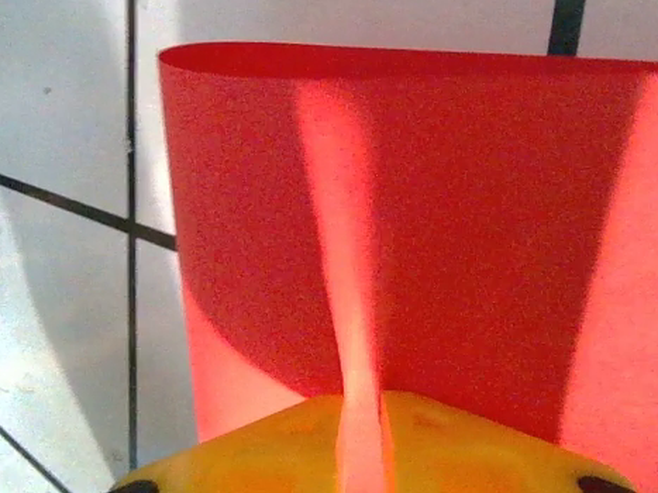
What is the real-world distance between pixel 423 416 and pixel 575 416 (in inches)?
0.81

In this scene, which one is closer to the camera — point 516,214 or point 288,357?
point 516,214

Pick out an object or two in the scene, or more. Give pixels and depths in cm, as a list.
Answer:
- red sheet [464,199]: 7.5 cm

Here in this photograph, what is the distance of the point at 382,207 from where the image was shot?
0.082 meters

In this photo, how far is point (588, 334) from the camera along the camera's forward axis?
0.234 ft

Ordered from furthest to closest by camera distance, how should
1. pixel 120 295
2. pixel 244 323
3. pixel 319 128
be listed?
pixel 120 295
pixel 244 323
pixel 319 128

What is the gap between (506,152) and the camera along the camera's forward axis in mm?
70

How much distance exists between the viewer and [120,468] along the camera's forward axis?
0.167 m

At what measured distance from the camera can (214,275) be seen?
0.110 metres

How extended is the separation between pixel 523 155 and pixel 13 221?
17.3 cm

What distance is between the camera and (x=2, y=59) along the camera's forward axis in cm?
17.3

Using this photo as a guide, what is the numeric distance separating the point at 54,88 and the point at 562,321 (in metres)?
0.146

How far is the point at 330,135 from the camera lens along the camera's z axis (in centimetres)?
8.3

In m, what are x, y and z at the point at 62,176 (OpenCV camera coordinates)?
(-0.076, -0.020, 0.161)

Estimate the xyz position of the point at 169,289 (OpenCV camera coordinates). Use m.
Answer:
(-0.038, 0.010, 0.137)

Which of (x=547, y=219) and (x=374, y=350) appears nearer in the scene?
(x=547, y=219)

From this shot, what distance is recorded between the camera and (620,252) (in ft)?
0.218

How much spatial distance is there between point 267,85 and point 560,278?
0.052m
